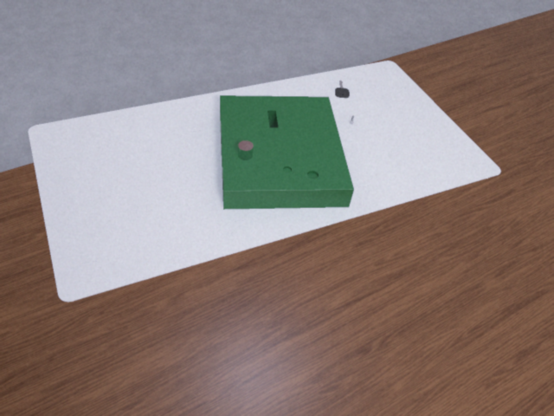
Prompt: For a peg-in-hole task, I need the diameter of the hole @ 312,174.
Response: 1.7 cm

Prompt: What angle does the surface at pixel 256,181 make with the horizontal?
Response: 0°

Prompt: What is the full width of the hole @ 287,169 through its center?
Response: 1.3 cm

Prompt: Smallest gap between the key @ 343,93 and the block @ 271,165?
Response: 5.9 cm

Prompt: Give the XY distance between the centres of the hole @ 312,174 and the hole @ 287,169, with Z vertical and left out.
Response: 3.8 cm

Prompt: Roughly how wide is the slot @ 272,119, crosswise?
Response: 1.4 cm

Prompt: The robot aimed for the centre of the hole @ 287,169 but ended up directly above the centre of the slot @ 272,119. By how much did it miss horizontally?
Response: 11.5 cm

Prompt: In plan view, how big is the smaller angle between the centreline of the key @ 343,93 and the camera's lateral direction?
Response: 89°

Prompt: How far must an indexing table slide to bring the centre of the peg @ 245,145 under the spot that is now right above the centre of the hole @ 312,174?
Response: 10.4 cm

